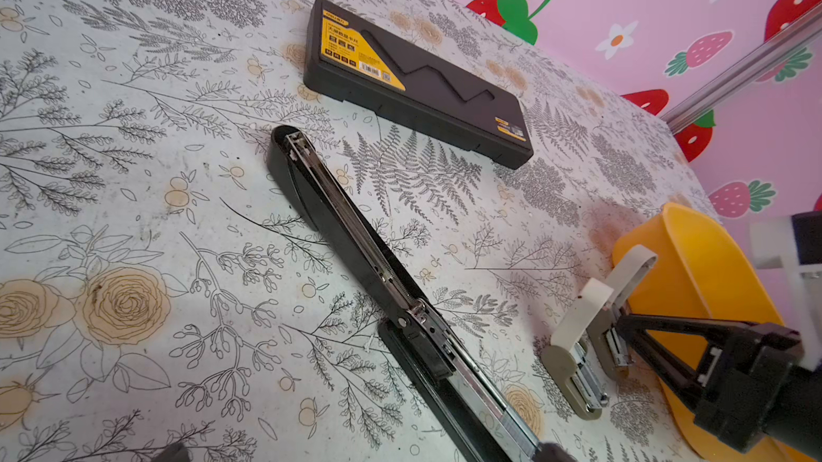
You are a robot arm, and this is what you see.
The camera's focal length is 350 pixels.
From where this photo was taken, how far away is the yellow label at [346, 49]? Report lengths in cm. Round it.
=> 30cm.
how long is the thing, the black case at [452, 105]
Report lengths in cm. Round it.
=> 25cm.
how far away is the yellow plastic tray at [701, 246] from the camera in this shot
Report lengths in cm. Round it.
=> 43cm.
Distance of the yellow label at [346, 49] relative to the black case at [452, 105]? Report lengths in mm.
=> 112mm.
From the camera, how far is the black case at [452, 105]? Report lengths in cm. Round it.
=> 34cm.
